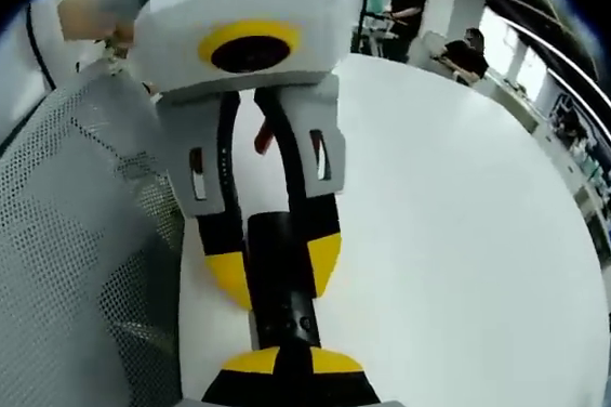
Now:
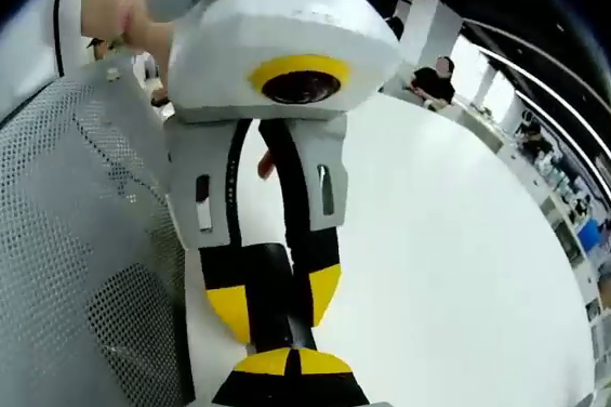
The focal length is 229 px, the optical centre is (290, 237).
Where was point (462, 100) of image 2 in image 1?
[495, 74]
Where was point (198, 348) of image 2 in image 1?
[192, 327]
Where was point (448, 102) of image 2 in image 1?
[480, 76]
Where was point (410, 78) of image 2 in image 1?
[441, 50]
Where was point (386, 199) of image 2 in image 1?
[401, 178]
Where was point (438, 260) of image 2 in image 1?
[454, 247]
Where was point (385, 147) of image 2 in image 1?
[406, 121]
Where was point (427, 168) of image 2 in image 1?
[452, 144]
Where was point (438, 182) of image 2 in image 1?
[463, 160]
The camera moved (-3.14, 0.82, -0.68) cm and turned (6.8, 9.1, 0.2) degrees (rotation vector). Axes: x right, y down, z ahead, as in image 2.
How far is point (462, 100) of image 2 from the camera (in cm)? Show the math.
In image 1: (495, 74)
Lens distortion: too large to triangulate
Depth by eye: about 297.2 cm
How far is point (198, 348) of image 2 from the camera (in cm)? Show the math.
In image 1: (192, 327)
Lens distortion: too large to triangulate
Depth by eye: about 13.2 cm
